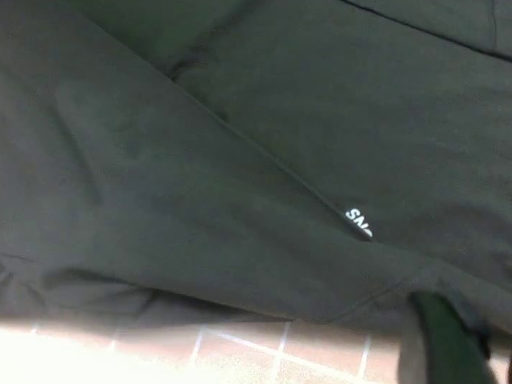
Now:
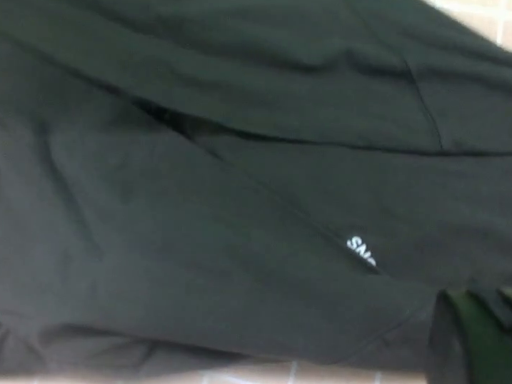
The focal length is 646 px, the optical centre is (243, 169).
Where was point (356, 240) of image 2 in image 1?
[355, 211]
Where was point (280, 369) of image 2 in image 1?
[274, 329]
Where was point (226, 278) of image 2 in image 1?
[226, 239]
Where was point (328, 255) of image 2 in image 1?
[326, 222]
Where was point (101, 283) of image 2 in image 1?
[103, 236]
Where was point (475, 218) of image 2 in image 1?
[472, 197]
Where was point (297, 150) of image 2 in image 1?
[303, 120]
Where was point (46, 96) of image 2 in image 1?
[58, 50]
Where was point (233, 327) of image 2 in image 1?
[231, 286]
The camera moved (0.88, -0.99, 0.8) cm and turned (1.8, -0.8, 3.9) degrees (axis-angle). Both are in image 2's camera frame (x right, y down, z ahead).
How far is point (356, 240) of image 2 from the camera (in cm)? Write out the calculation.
Same point in image 1: (355, 211)
Lens distortion: small
With the camera's turn undone = (355, 211) rotated by (-1.8, 0.8, -3.9) degrees = (368, 223)
Shift in y = 223 - 240 = -17 px
Pixels from centre = 223 - 169 = 54 px
Depth = (focal length · move down - pixels from centre · move ahead) / shift = (646 · (-0.99) - 54 · 0.8) / (-17) = (-639.54 - 43.2) / (-17) = -682.74 / (-17) = 40.2 cm
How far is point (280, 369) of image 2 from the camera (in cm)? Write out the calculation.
Same point in image 1: (274, 329)
Lens distortion: small
With the camera's turn undone = (274, 329) rotated by (-1.8, 0.8, -3.9) degrees = (295, 348)
Shift in y = 348 - 369 = -21 px
Pixels from centre = 348 - 169 = 179 px
Depth = (focal length · move down - pixels from centre · move ahead) / shift = (646 · (-0.99) - 179 · 0.8) / (-21) = (-639.54 - 143.2) / (-21) = -782.74 / (-21) = 37.3 cm
